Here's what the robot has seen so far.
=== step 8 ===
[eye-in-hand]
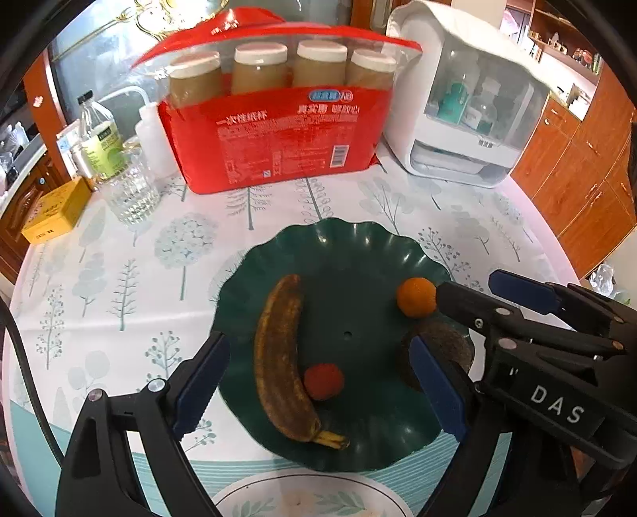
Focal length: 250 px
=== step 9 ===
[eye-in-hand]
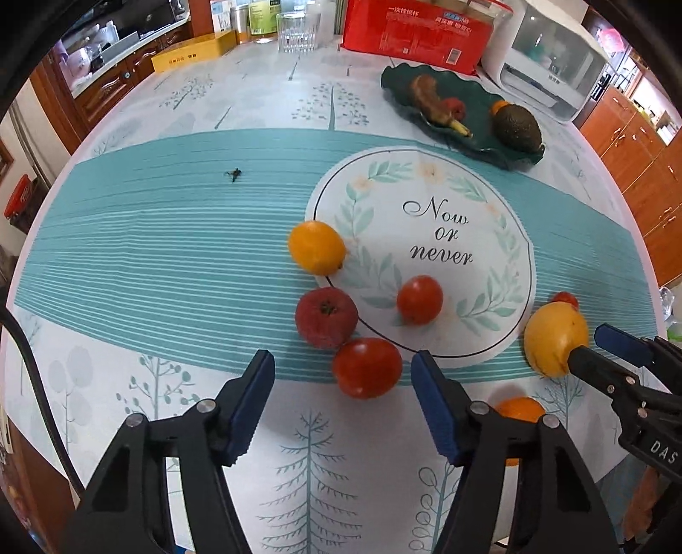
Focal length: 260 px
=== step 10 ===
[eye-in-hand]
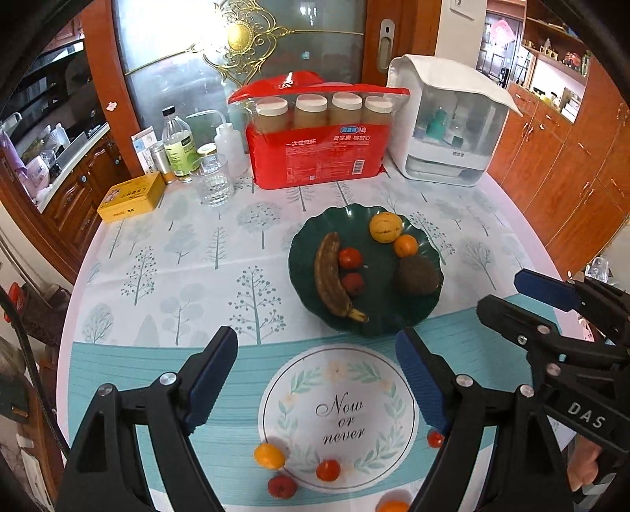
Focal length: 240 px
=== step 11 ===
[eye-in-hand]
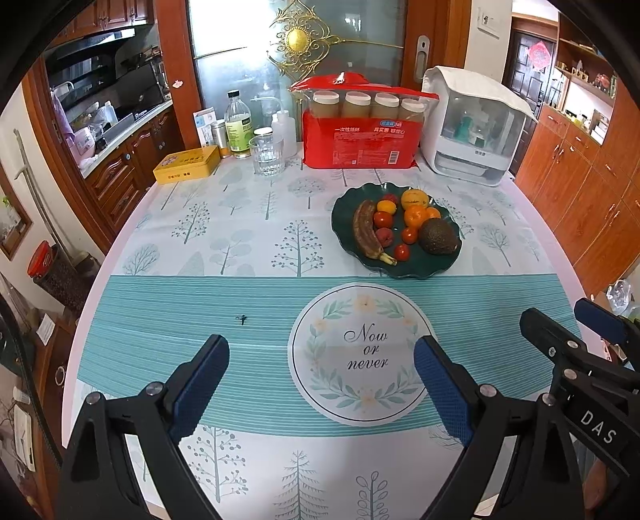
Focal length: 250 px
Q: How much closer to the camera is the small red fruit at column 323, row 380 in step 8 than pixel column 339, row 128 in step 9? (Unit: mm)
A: 62 mm
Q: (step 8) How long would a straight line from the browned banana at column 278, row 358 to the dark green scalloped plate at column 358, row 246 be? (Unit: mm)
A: 142 mm
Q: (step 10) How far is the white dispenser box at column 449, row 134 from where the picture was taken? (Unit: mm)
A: 409 mm
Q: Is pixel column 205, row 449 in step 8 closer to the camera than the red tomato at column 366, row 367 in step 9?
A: nope
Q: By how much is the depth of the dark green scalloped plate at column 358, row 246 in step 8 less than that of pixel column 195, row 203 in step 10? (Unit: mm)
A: 214 mm
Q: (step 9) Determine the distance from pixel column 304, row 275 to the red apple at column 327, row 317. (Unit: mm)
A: 46 mm
